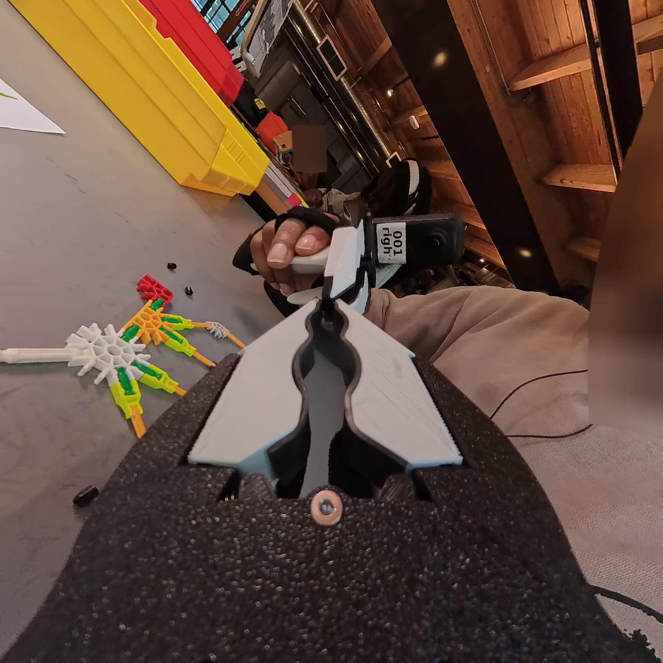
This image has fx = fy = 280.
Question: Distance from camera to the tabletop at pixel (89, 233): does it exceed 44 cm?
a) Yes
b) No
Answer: b)

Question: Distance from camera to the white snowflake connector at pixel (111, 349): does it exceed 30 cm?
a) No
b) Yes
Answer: a)

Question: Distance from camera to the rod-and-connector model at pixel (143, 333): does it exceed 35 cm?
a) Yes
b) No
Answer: b)

